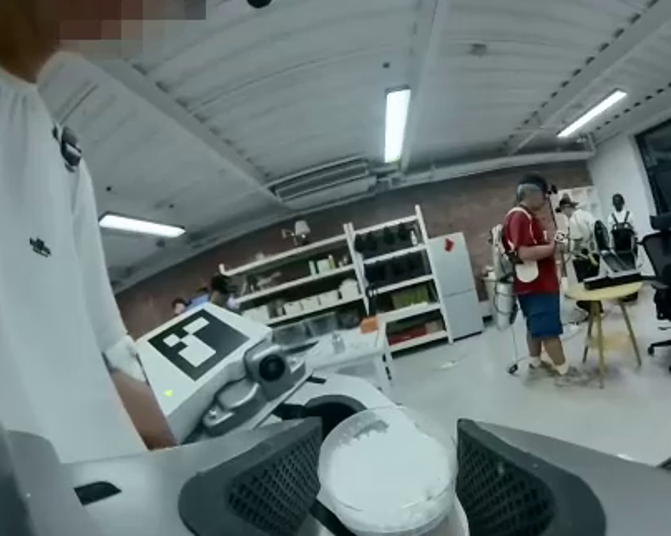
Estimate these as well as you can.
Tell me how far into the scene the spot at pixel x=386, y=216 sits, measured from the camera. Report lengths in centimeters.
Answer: The spot at pixel x=386, y=216 is at a depth of 410.9 centimeters.
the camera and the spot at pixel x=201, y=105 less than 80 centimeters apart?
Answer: No
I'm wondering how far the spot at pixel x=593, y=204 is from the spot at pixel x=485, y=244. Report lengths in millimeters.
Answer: Measured in 3D, the distance from the spot at pixel x=485, y=244 to the spot at pixel x=593, y=204 is 2328 millimeters.
